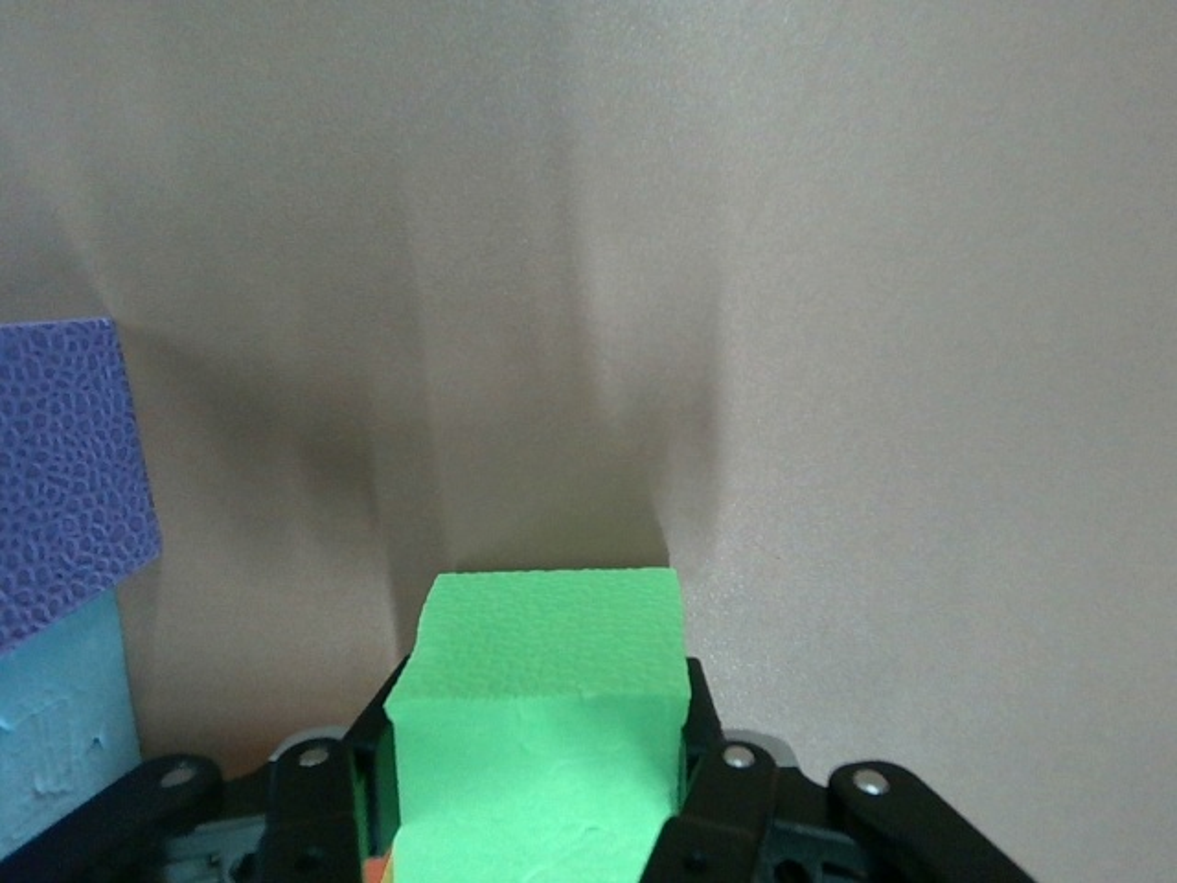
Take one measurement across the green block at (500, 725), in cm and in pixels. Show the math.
Real span ≈ 5.1 cm
Opposite edges: (392, 725), (683, 725)
Apparent span = 683 - 392 = 291 px
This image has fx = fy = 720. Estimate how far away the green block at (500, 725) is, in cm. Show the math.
Distance = focal length · real span / apparent span = 720 · 5.1 / 291 = 12.6 cm
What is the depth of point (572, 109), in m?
0.160
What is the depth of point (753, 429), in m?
0.176
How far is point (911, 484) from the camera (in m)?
0.179
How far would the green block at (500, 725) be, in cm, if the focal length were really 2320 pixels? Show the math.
Distance = focal length · real span / apparent span = 2320 · 5.1 / 291 = 40.7 cm
